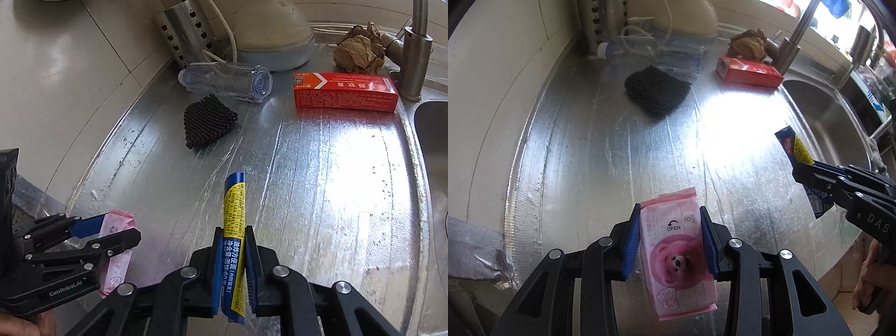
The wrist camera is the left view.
Of the blue-and-yellow noodle wrapper at (235, 241) and the red carton at (344, 92), the more remote from the camera is the red carton.
The pink pack at (116, 270) sits 13.2 cm from the camera.
The real width of the blue-and-yellow noodle wrapper at (235, 241) is roughly 1.0 cm.
